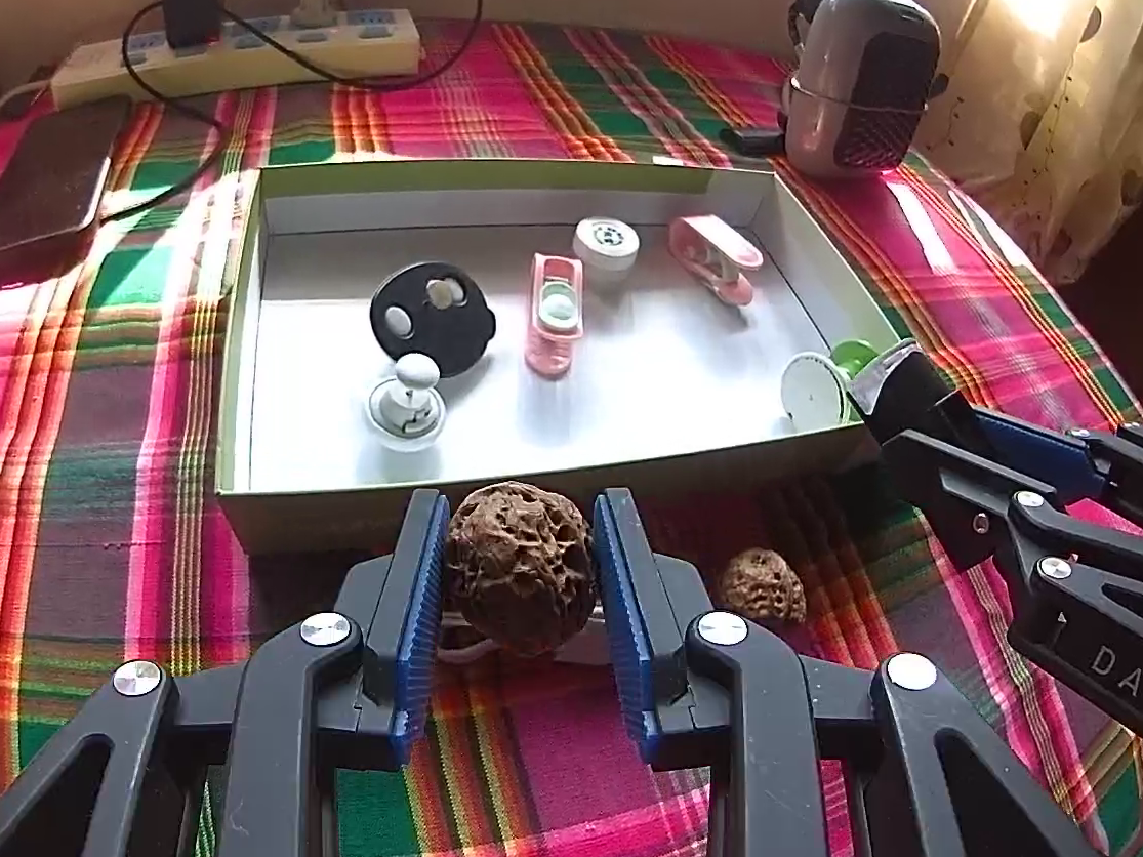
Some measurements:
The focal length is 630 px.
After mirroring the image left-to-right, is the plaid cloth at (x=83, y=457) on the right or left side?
right
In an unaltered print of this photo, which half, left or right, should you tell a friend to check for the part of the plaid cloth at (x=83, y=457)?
left
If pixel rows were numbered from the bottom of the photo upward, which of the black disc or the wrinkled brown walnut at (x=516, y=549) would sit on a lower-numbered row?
the wrinkled brown walnut
